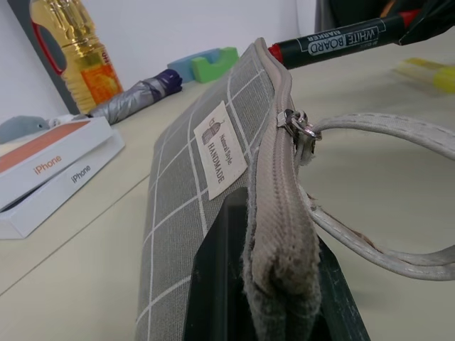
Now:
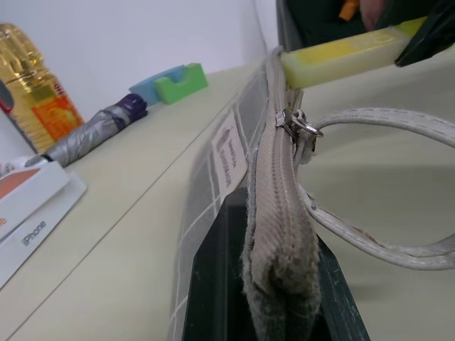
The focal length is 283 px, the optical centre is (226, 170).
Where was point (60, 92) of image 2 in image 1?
[106, 61]
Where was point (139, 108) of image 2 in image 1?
[175, 83]
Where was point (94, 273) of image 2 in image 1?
[132, 207]
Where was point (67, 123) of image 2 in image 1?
[110, 89]
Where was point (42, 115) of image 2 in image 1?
[89, 79]
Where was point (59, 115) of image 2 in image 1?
[103, 81]
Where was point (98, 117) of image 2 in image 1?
[137, 87]
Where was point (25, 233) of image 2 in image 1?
[74, 172]
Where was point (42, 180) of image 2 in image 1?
[91, 131]
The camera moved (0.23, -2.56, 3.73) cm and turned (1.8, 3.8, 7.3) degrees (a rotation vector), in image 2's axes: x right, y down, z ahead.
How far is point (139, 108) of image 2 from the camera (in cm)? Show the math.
Match in image 1: (175, 83)
Lens distortion: small
Without the rotation = (175, 83) rotated by (-1.8, -3.8, -7.3) degrees = (146, 100)
Disparity in y = 100 - 108 = -8 px, too small to triangulate
Estimated depth ≈ 55.8 cm
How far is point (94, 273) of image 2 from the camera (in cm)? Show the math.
Match in image 1: (132, 207)
Lens distortion: small
Without the rotation = (132, 207) rotated by (-1.8, -3.8, -7.3) degrees = (116, 230)
Disparity in y = 230 - 273 = -43 px
Pixels from centre = 230 - 170 = 60 px
Depth = (focal length · move down - pixels from centre · move ahead) / disparity = (283 · (-2.56) - 60 · 3.73) / (-43) = (-724.48 - 223.8) / (-43) = -948.28 / (-43) = 22.1 cm
